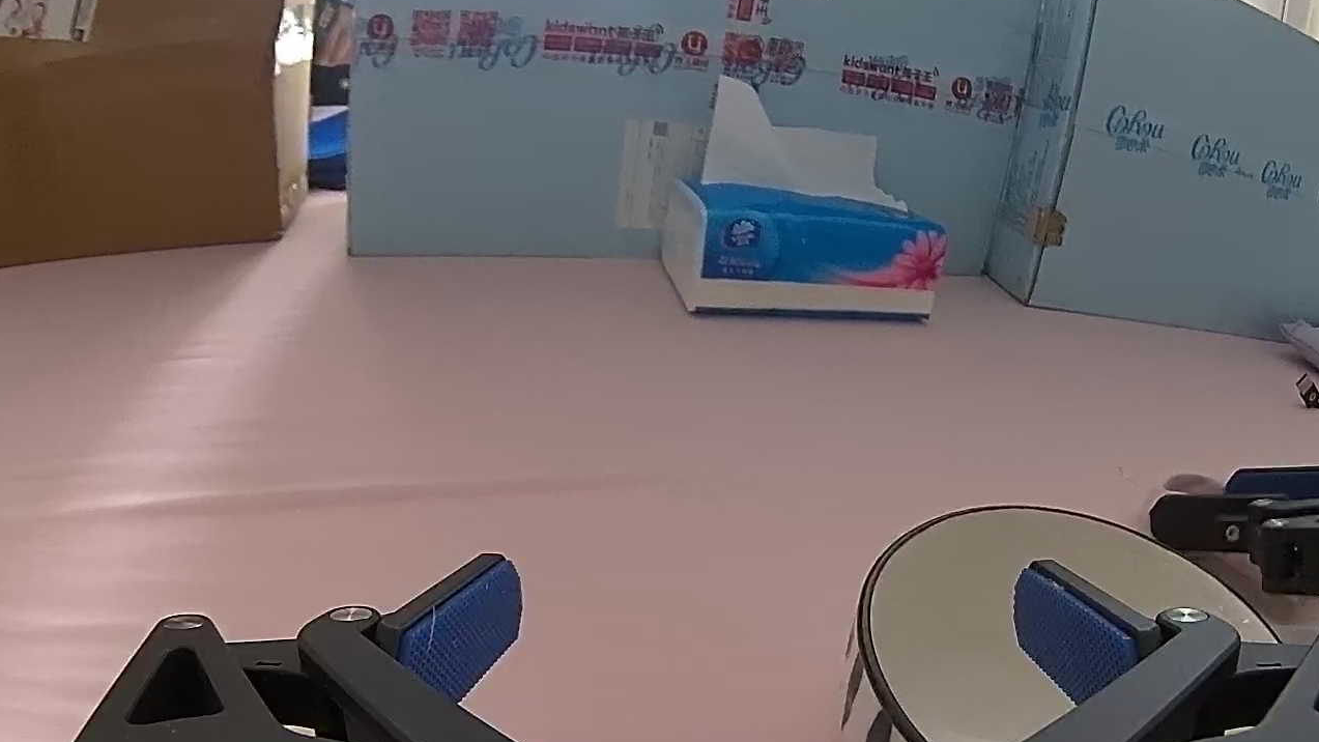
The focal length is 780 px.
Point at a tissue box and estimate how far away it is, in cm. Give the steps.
Location: (737, 248)
Opposite edges: (801, 314), (805, 194)
Size in the image = sqrt((805 - 801)^2 + (314 - 194)^2) = 120 px
Actual size: about 6.9 cm
Depth = focal length * actual size / size in the image = 780 * 6.9 / 120 = 44.9 cm
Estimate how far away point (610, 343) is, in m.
0.379
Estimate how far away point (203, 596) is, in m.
0.175
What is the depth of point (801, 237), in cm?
42.0
